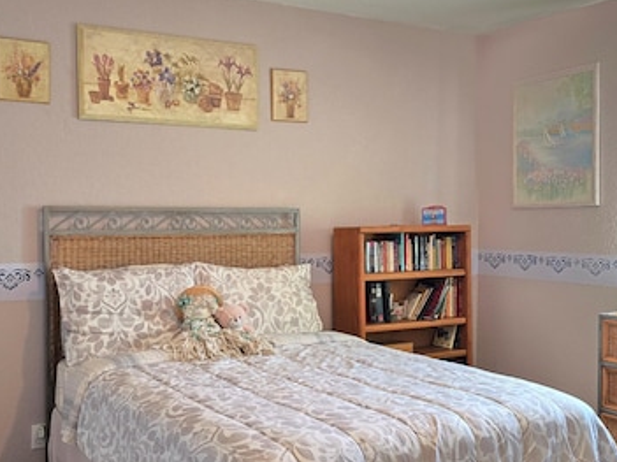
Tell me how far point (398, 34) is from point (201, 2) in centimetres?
131

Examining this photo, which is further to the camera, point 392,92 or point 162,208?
point 392,92

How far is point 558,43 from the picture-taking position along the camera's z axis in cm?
431

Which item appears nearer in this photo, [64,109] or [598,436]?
[598,436]

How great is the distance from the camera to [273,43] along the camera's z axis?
4141 mm

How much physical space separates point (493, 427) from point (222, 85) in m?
2.38

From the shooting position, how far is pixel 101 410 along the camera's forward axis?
2786 mm

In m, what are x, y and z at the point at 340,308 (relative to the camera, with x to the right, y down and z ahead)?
(0.18, 0.44, 4.28)

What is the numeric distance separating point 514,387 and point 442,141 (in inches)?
95.8

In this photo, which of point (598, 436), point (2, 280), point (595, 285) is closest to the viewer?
point (598, 436)

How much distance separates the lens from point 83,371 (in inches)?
122

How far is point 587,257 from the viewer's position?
413cm

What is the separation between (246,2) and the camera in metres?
4.04

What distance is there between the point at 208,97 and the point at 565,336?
2398mm

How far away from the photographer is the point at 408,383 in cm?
270

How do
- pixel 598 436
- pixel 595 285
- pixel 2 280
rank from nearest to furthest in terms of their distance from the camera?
pixel 598 436
pixel 2 280
pixel 595 285

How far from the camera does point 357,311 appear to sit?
163 inches

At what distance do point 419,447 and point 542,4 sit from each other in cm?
295

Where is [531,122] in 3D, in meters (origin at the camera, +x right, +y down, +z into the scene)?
(1.31, -0.64, 4.45)

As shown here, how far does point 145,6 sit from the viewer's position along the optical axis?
3.74 m

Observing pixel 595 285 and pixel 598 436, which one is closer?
pixel 598 436

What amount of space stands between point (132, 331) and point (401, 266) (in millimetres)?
1681

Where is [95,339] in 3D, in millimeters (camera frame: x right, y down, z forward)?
(-922, 473, 3241)
